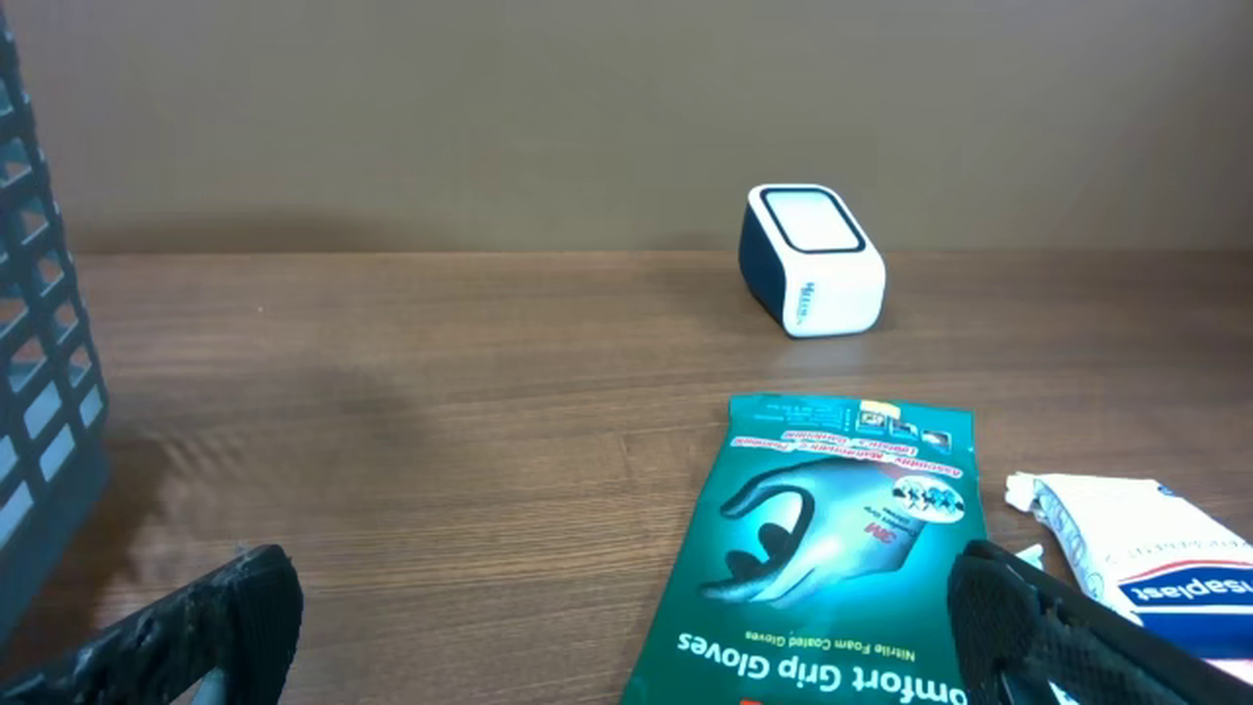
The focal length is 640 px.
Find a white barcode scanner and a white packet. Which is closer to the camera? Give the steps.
White barcode scanner: at (811, 263), depth ≈ 48.6 cm
White packet: at (1160, 561), depth ≈ 27.9 cm
Comparison: 27.9 < 48.6
Closer to the camera: white packet
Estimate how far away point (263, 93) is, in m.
0.510
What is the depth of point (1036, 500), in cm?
35.3
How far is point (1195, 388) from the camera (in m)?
0.487
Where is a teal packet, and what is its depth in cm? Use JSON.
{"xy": [803, 610], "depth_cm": 26.5}
